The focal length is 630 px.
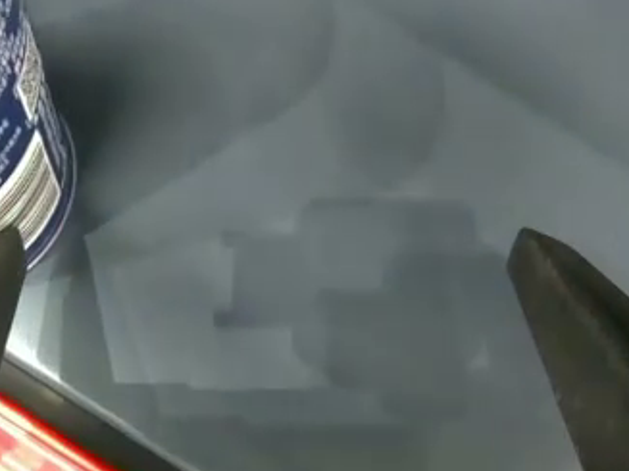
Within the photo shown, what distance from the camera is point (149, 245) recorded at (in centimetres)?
15.4

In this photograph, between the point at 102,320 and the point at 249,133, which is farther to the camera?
the point at 249,133

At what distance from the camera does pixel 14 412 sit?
138 mm

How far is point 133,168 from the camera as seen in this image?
159 millimetres

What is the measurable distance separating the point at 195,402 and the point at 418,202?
8.2 centimetres

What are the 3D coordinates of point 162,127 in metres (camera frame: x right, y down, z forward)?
(-0.040, -0.028, 0.165)

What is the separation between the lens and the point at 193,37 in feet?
0.580

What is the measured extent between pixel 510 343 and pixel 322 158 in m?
0.070

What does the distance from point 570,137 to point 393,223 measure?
0.065 meters

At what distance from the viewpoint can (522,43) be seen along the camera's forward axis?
0.210 metres

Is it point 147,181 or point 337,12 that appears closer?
point 147,181

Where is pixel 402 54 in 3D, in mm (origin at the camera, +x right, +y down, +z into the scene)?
(25, -53, 196)

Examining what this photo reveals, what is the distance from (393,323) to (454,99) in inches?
2.80

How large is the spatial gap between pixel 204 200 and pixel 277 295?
0.031 m

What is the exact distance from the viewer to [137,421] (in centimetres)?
14.2

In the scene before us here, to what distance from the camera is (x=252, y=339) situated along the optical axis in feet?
0.511

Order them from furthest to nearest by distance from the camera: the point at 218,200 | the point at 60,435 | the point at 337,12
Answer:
the point at 337,12, the point at 218,200, the point at 60,435

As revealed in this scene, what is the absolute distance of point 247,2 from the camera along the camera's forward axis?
0.609ft

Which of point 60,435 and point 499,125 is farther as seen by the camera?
point 499,125

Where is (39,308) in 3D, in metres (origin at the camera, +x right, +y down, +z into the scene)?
(-0.065, 0.017, 0.142)

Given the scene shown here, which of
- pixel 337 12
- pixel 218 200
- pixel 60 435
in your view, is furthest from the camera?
pixel 337 12

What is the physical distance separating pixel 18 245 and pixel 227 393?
60 mm

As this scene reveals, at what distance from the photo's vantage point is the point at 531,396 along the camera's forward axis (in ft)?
0.573
